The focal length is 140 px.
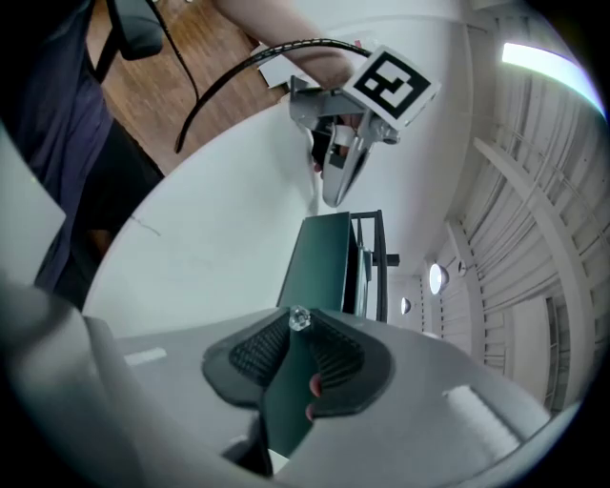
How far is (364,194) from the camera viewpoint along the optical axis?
6.761 feet

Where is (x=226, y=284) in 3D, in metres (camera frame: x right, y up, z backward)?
(-0.045, -0.025, -0.075)

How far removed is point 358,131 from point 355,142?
1.2 centimetres

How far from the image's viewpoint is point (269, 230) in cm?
11.4

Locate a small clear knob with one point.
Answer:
(298, 316)

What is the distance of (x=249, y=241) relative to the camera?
0.306ft

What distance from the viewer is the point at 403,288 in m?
3.15

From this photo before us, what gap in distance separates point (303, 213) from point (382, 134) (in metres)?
0.13

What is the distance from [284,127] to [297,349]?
0.708 feet

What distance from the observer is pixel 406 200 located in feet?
6.15

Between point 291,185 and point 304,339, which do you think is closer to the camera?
point 304,339

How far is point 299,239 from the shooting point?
0.516ft

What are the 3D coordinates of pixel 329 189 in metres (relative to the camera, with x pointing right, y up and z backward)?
(0.031, 0.069, -0.180)

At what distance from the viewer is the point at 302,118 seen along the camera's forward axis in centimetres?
14.2

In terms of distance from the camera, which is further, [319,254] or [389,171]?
[389,171]

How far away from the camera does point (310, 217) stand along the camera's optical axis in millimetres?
172

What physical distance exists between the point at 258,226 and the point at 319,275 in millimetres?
72

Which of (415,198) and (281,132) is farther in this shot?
(415,198)
